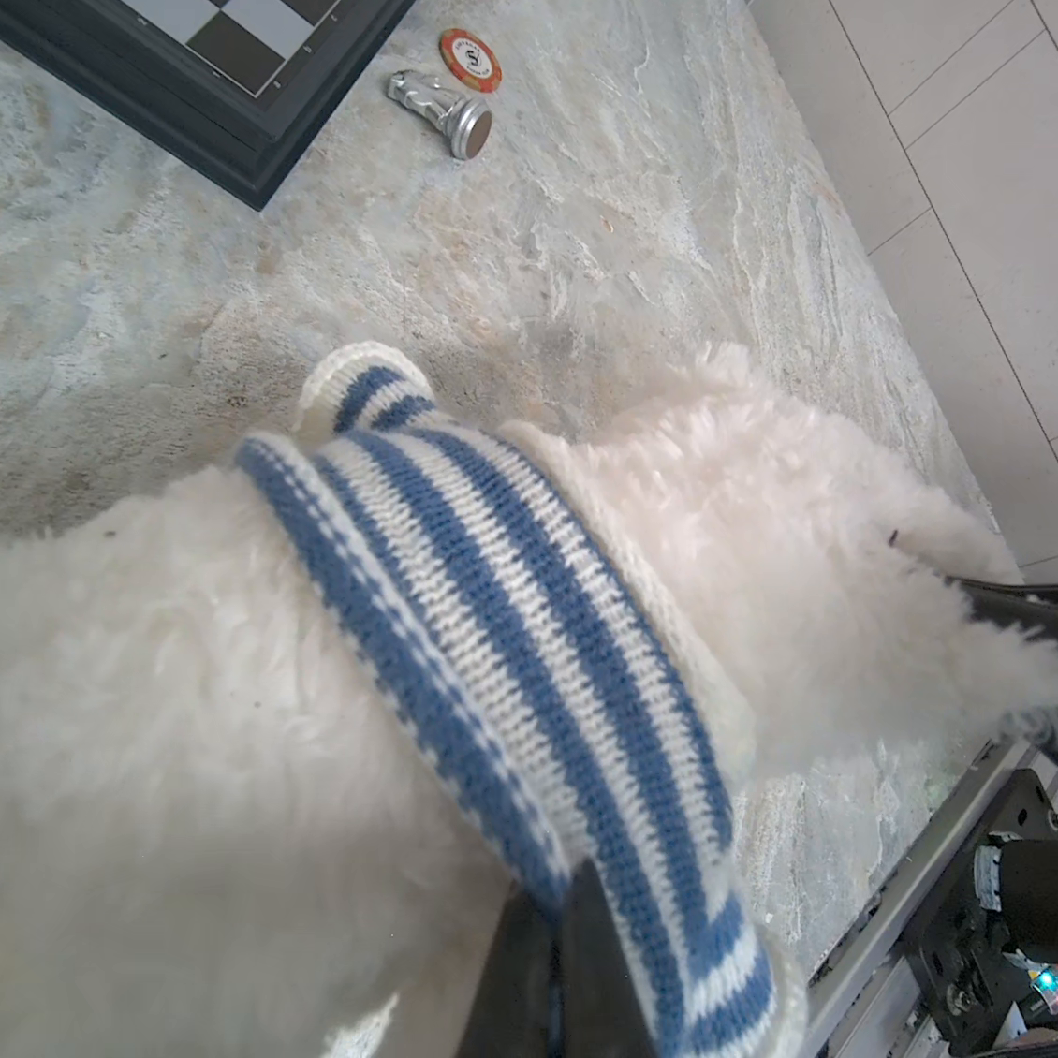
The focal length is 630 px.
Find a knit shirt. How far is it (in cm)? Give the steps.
Location: (481, 603)
Opposite edges: (445, 787), (652, 624)
Size in pixels = √((652 - 445)² + (787 - 624)²) = 263 px
Actual size ≈ 4.0 cm
Depth = focal length × actual size / size in pixels = 630 × 4.0 / 263 = 9.6 cm
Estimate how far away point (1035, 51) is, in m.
0.532
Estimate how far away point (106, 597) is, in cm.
9.3
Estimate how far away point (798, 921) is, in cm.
31.7
